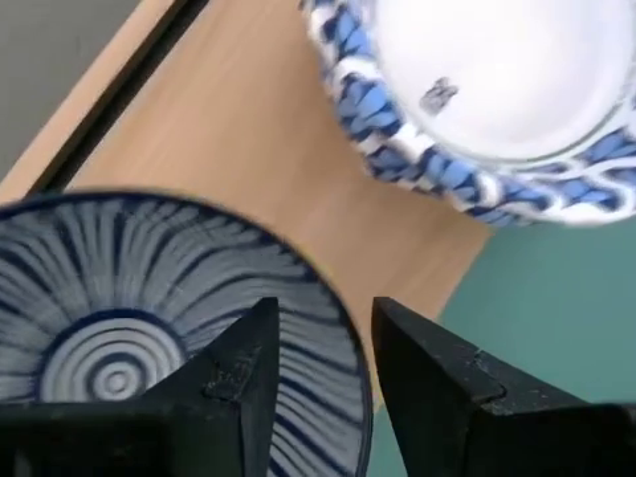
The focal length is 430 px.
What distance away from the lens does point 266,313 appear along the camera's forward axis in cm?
9.3

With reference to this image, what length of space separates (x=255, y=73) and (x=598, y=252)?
0.837ft

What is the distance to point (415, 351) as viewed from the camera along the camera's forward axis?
79mm

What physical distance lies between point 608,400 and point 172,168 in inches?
12.31

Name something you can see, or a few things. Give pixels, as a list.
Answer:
- grey-blue patterned bowl (86, 346)

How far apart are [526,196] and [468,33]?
97mm

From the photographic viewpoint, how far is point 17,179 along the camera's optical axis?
0.740 feet

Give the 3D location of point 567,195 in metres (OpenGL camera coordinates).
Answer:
(0.098, 0.017, -0.176)

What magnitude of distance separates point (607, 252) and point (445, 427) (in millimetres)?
293

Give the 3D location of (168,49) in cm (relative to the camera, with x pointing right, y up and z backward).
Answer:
(-8.4, 10.6, -23.5)

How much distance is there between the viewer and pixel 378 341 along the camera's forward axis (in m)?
0.099

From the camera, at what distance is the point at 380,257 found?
0.238 meters

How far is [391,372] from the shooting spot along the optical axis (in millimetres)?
92

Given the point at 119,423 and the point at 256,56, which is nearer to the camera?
the point at 119,423

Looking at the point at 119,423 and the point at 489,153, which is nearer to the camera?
the point at 119,423

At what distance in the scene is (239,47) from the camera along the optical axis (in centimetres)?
24.0

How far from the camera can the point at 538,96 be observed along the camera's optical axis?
0.718 ft
